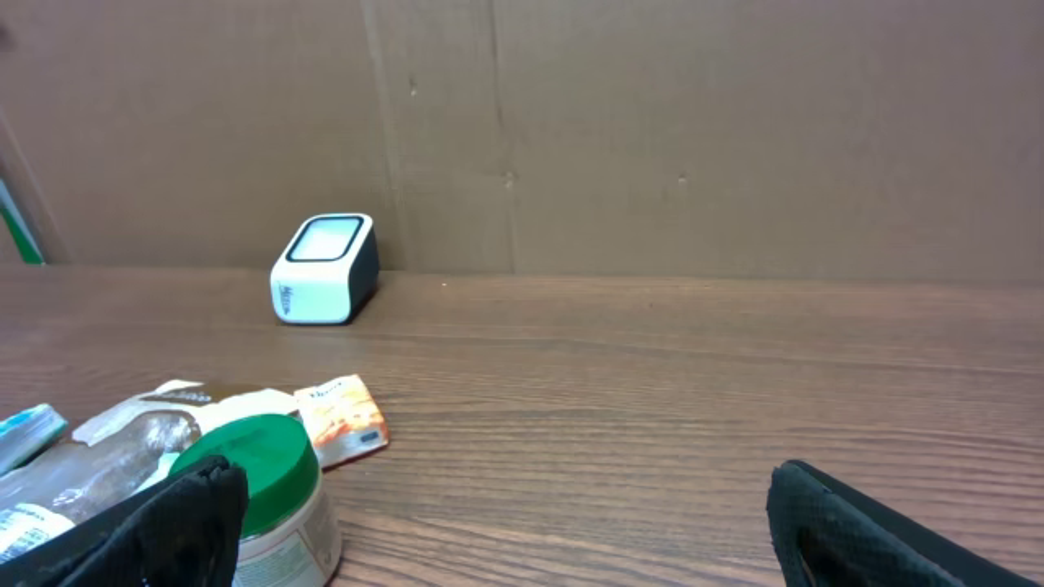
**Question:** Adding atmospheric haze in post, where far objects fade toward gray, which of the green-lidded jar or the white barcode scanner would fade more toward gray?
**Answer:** the white barcode scanner

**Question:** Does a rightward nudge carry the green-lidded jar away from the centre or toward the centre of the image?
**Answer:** toward the centre

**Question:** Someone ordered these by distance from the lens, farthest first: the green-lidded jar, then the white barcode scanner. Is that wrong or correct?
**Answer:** wrong

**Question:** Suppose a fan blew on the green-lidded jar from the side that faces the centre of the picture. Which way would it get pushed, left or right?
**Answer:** left

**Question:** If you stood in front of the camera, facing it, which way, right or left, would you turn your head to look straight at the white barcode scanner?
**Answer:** right

